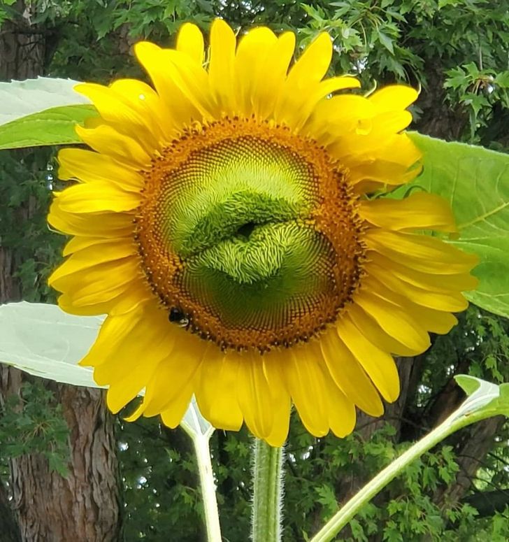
How much distance separates the camera from the flower center at (249, 233)? -> around 72.5 centimeters
From end to end, how long is the yellow petal at (420, 252)? -> around 6.6 centimeters
Could you estimate how far the yellow petal at (420, 252) is from the camera? -> around 71.4 centimeters
Would a ruler show the flower center at (249, 233) as wider than 9.7 centimeters? Answer yes or no. -> yes
Estimate the yellow petal at (420, 252)'s real width, not how big it looks in the image. -> around 2.0 centimeters
